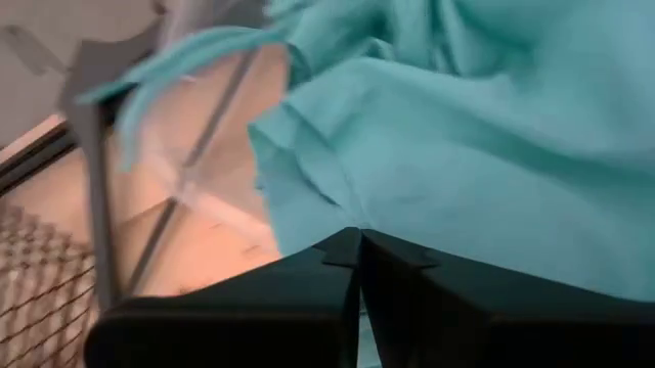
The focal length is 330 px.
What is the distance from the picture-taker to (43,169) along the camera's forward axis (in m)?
0.377

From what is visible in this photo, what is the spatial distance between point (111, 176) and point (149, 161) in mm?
46

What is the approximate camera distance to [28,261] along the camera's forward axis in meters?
0.343

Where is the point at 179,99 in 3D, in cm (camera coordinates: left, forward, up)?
(14.1, 31.6, 8.2)

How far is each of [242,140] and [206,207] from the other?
73 millimetres

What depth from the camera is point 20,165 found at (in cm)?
37.4

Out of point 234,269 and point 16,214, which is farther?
point 16,214

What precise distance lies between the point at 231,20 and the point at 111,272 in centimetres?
27.1

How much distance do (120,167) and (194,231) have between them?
103 mm

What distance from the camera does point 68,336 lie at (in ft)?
1.084

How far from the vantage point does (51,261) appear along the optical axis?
0.341 metres

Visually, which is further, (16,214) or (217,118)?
(16,214)

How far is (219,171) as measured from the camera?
1.020 ft

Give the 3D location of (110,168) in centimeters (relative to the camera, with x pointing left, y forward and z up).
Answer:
(21.9, 33.3, 1.8)

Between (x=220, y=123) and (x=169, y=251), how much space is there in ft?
0.473

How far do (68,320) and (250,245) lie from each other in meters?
0.204

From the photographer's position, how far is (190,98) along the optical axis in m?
0.313

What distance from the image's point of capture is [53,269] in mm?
338

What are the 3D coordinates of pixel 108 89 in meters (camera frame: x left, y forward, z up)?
(0.209, 0.316, 0.092)

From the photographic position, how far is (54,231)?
367mm
